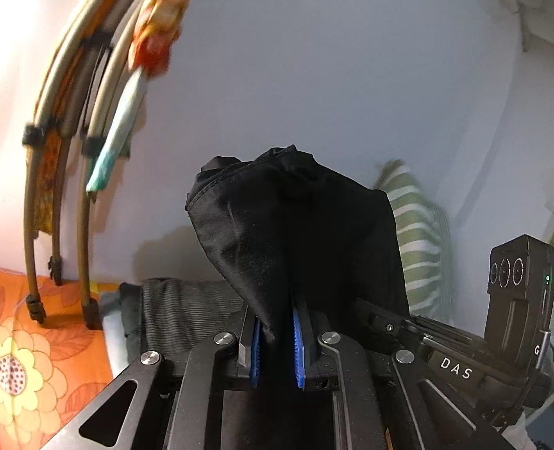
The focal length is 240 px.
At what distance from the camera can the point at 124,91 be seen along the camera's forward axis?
0.474ft

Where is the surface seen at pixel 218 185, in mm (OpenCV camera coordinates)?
(-29, -19, 115)

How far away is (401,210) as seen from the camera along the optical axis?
1.557ft

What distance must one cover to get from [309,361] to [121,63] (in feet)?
0.766

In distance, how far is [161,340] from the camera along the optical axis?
202 mm

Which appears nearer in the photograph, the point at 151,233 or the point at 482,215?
the point at 151,233

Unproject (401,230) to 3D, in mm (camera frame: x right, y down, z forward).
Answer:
(268, 11, 468)

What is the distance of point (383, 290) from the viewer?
17.2cm

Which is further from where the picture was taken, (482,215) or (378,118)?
(482,215)

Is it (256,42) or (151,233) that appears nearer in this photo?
(256,42)

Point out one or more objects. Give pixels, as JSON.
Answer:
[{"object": "orange flowered bedsheet", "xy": [12, 365]}, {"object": "black pants", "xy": [297, 228]}]

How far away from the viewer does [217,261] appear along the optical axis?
0.106 m

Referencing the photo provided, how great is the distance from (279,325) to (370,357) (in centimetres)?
4.0

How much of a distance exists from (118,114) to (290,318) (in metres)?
0.192

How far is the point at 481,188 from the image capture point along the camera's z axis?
791 mm

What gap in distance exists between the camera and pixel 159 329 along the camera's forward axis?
8.30 inches

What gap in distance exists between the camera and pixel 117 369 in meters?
0.198

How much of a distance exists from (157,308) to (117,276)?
160mm
